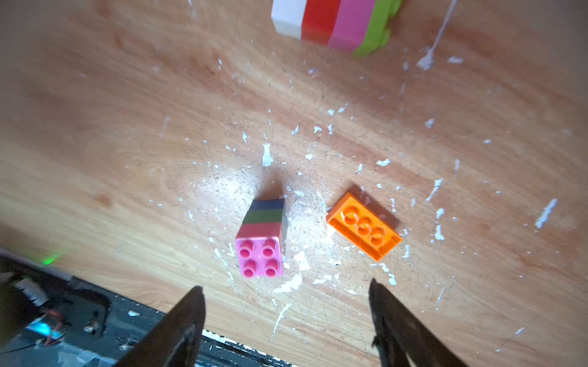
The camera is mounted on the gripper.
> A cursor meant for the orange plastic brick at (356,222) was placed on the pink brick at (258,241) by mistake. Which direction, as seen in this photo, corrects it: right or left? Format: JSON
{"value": "right"}
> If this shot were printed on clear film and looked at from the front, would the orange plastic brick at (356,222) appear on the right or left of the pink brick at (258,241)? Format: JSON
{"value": "right"}
